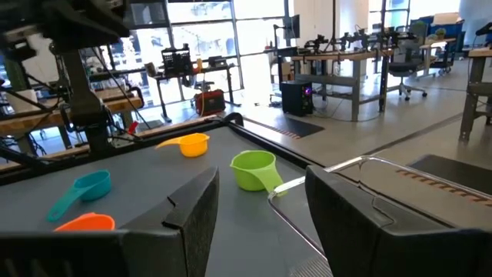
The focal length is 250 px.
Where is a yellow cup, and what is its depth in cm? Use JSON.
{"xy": [192, 142], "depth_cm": 61.8}
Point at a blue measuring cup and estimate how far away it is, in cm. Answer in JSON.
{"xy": [91, 187], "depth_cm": 46.1}
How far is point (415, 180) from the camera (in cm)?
198.5
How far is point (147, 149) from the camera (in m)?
0.686
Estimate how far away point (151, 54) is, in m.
4.237
